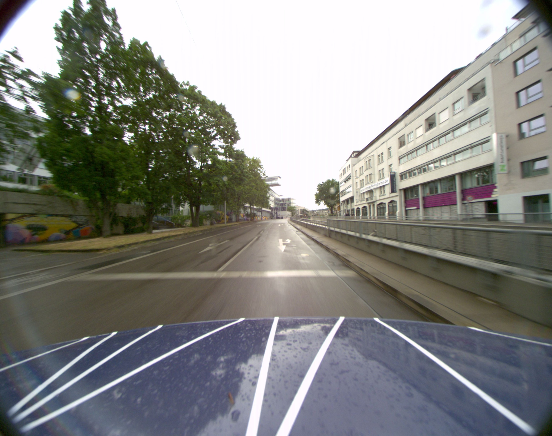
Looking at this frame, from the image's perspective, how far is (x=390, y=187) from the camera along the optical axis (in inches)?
1525

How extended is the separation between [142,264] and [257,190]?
34608 millimetres

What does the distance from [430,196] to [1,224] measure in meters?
46.1

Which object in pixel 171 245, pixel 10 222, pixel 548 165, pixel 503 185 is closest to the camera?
pixel 171 245

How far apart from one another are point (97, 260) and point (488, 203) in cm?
3787

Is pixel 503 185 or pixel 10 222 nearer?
pixel 10 222

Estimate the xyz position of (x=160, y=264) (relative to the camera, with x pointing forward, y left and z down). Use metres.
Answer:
(7.25, 4.35, 1.64)

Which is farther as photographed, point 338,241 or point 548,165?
point 548,165

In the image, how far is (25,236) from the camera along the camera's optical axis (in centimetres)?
1438

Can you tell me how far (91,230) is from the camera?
738 inches

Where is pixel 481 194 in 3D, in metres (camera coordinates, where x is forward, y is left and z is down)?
(22.26, -23.53, -3.00)

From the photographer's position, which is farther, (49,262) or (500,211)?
(500,211)

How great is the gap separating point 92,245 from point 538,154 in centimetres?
3464

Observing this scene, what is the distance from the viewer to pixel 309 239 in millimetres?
13674

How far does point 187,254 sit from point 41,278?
429cm

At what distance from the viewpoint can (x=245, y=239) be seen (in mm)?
14617

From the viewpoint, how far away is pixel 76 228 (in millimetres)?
17555

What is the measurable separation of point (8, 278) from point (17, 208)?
45.6ft

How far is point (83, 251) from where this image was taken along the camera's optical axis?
9.61 m

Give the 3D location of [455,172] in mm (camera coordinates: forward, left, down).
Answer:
(24574, -22627, -6081)

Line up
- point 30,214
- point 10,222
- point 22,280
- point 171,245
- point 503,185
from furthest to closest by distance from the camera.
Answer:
point 503,185 → point 30,214 → point 10,222 → point 171,245 → point 22,280

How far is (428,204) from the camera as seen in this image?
30.3m

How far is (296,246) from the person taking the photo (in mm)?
10862
